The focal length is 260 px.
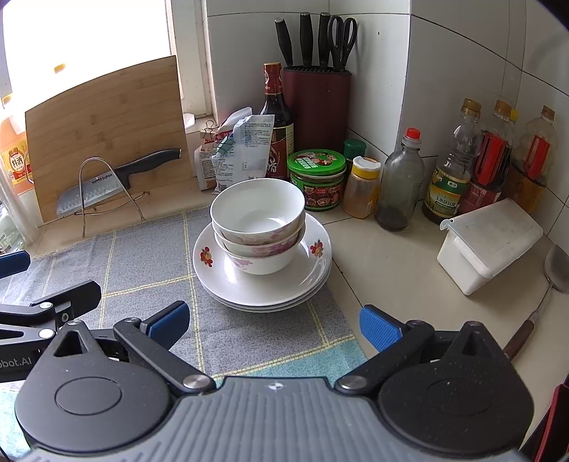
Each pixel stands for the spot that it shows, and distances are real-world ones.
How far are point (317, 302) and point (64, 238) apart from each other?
0.53 meters

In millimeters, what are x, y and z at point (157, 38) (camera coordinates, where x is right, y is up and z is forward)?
(-294, 513, 463)

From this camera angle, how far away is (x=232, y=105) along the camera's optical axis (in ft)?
1.60

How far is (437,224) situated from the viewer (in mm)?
425

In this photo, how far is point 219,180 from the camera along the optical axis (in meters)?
0.49

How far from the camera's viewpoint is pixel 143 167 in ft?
1.36

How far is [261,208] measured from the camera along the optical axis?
0.34m

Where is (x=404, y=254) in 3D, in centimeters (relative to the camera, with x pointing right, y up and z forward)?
(20.3, -1.8, 38.2)

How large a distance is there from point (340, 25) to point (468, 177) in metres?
0.34

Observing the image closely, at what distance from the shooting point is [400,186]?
1.190 feet

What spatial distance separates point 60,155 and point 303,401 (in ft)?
1.87

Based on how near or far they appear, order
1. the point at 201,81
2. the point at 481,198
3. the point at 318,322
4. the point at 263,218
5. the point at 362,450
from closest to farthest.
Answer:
the point at 362,450
the point at 318,322
the point at 263,218
the point at 481,198
the point at 201,81

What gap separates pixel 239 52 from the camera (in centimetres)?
41.6

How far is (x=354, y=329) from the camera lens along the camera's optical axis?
29.9 centimetres

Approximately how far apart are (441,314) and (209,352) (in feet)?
1.00

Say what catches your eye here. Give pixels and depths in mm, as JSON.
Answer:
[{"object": "white box", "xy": [491, 245], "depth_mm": 282}, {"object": "knife block", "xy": [317, 107], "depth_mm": 432}, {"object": "grey checked cloth", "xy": [149, 263], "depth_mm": 386}, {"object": "bare tabletop", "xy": [384, 256], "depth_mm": 381}]

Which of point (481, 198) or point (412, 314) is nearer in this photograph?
point (412, 314)
